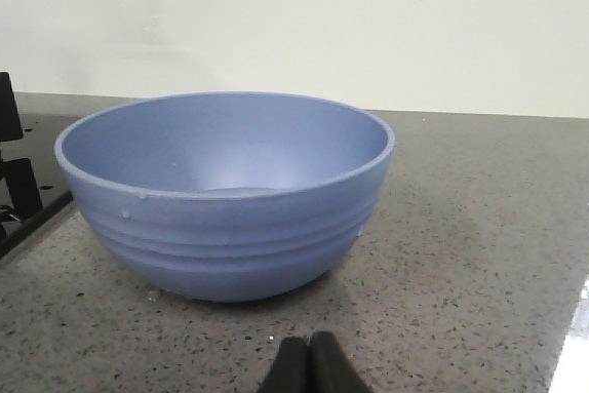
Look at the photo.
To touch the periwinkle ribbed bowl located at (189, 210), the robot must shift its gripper 0.041 meters left, 0.019 meters up and 0.065 meters forward.
